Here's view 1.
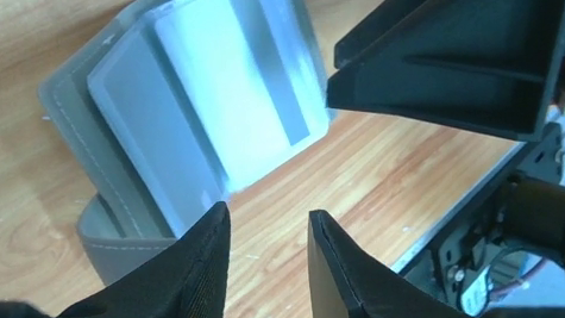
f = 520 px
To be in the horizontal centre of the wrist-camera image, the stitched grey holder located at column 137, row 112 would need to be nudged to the right.
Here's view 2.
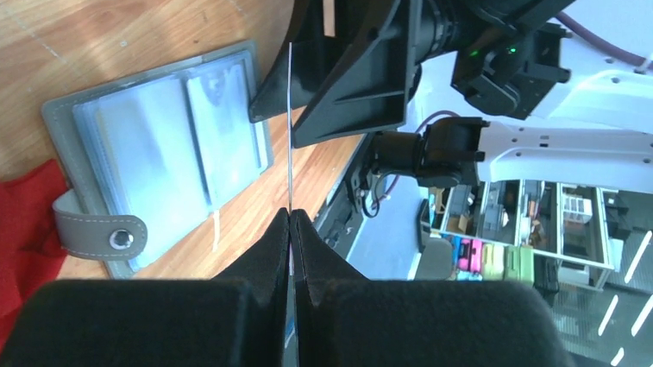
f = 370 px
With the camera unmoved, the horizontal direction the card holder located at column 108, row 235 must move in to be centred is right.
